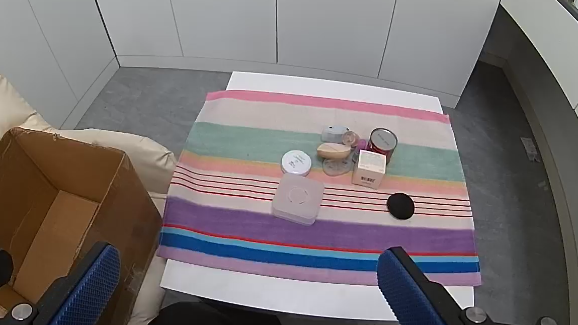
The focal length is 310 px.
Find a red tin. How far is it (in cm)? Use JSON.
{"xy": [382, 144], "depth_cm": 53.3}
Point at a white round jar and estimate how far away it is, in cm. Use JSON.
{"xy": [296, 161], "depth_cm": 57.5}
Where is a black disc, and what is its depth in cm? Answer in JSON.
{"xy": [401, 207], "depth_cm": 51.2}
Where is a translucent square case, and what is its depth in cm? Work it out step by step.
Location: (297, 199)
Opposite edges: (276, 192), (320, 205)
Apparent size = sqrt((320 - 276)^2 + (205 - 192)^2) = 46 px
True size ≈ 7.9 cm
Depth = focal length * true size / apparent size = 310 * 7.9 / 46 = 53.2 cm
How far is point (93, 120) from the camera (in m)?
1.371
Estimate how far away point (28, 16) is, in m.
0.910
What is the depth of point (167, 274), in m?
0.475
